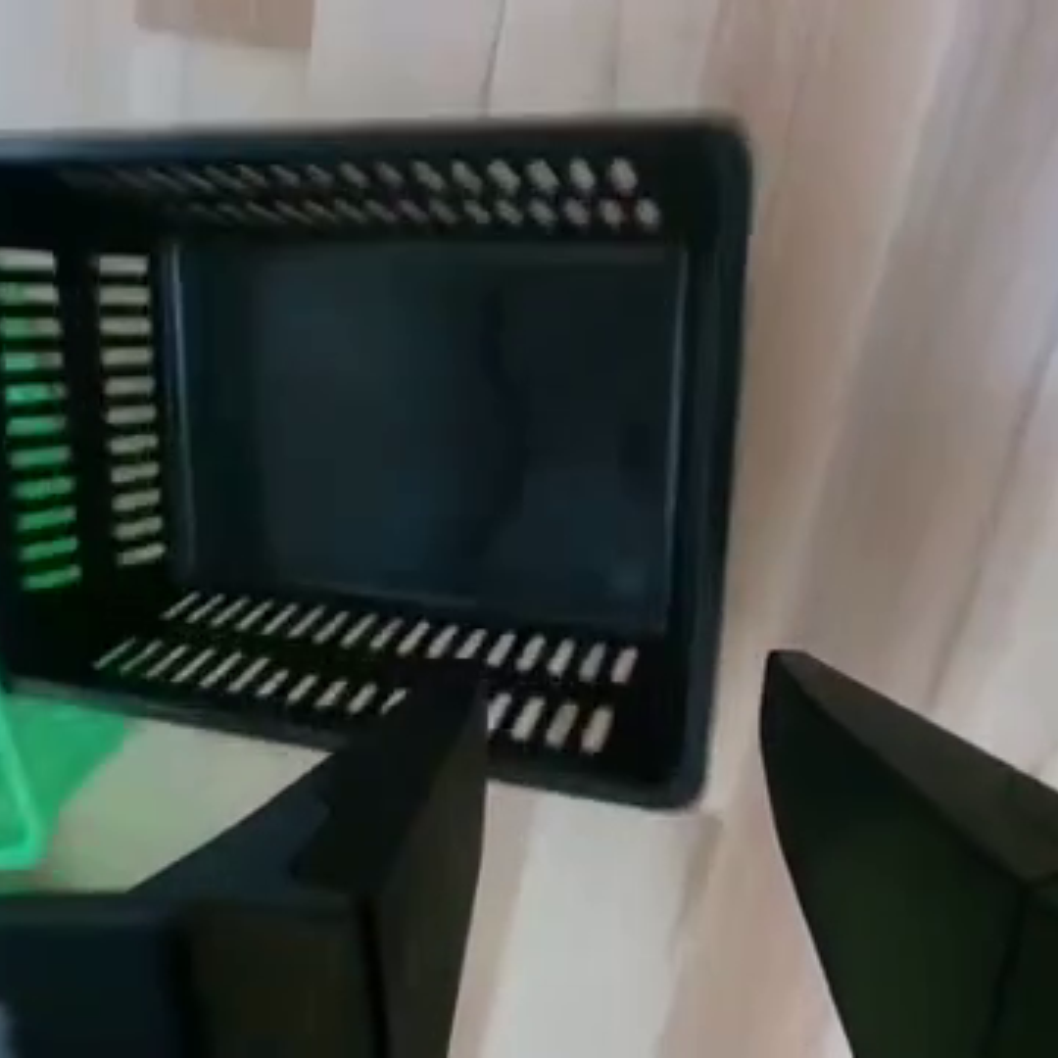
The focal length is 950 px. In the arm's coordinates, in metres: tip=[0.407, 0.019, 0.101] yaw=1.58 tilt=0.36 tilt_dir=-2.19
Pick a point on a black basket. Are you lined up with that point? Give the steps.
Black basket: at (365, 442)
Where the gripper would land: (713, 543)
Error right in the image ~ -0.084 m
Error up in the image ~ 0.021 m
Image right, in the arm's axes = (cos(yaw), sin(yaw)) = (cos(1.58), sin(1.58)) = (-0.009, 1.000)
Image up, in the arm's axes = (-sin(yaw), cos(yaw)) = (-1.000, -0.009)
Move = error right * image right + error up * image up = -0.084 * (-0.009, 1.000) + 0.021 * (-1.000, -0.009) = (-0.020, -0.084) m
Goal = tip + move = (0.407, 0.019) + (-0.020, -0.084) = (0.387, -0.065) m
Length of the move = sqrt((-0.020)**2 + (-0.084)**2) = 0.086 m
Lined up (within 0.02 m)? 0.086 >= 0.02, so no
